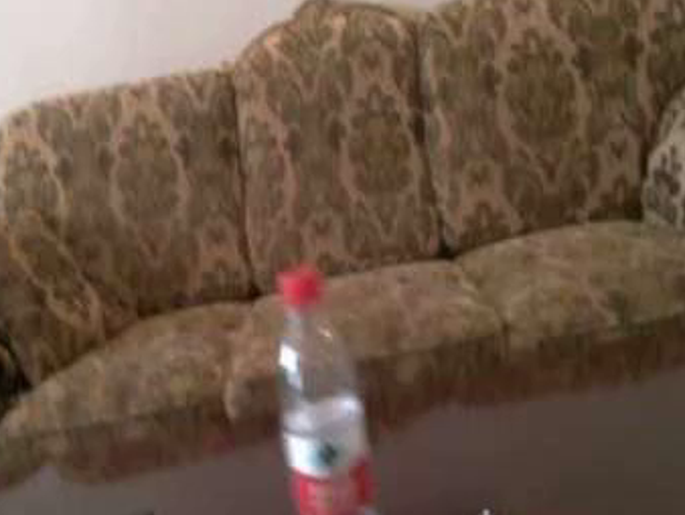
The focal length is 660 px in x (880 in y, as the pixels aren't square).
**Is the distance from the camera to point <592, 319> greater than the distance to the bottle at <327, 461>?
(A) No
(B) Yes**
(B)

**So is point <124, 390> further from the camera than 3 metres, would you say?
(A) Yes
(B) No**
(B)

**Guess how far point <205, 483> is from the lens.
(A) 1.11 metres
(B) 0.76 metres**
(B)

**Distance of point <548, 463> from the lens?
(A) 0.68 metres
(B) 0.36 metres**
(A)

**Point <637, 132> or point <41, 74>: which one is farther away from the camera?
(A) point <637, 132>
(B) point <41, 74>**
(B)

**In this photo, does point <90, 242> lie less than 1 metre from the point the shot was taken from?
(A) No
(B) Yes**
(A)

